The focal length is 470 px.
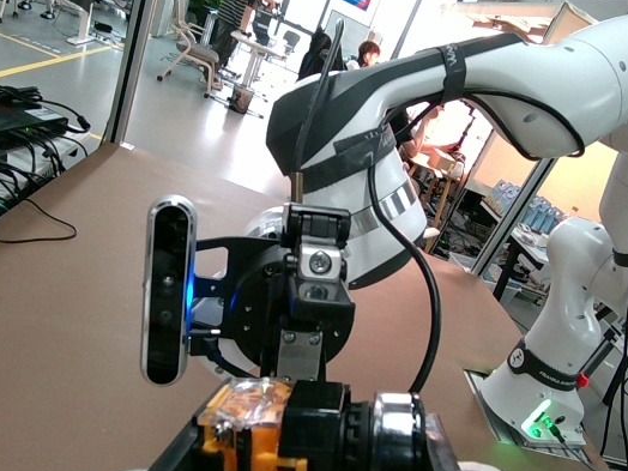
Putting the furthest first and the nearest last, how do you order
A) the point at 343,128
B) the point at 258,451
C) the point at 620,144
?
the point at 620,144
the point at 343,128
the point at 258,451

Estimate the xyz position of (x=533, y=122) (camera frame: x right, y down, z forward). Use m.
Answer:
(0.215, -0.110, 0.446)

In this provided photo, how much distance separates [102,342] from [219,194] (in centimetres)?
71.0

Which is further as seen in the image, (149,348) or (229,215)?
(229,215)

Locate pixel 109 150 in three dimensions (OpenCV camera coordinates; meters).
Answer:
(-0.556, -0.231, 1.313)

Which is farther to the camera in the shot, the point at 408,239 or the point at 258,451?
the point at 408,239

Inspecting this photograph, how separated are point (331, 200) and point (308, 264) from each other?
154 millimetres

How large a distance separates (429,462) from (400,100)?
1.179 ft

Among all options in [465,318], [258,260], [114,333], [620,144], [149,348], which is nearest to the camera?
[149,348]

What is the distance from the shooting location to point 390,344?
97.1cm

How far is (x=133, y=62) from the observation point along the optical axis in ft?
4.16

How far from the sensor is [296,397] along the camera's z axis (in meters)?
0.13

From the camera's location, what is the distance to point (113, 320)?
72.8cm

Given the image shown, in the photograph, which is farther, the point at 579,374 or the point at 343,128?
the point at 579,374

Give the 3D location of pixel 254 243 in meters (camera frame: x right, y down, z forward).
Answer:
(-0.040, 0.006, 0.317)

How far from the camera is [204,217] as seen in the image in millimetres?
1173

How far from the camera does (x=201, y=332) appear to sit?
1.043 ft

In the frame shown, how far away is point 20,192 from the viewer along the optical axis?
918 millimetres

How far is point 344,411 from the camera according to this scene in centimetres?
13.2

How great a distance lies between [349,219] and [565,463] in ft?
2.75

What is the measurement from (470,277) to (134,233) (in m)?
1.08

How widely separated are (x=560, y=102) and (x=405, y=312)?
0.77m

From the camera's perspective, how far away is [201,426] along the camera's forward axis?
14.3 cm
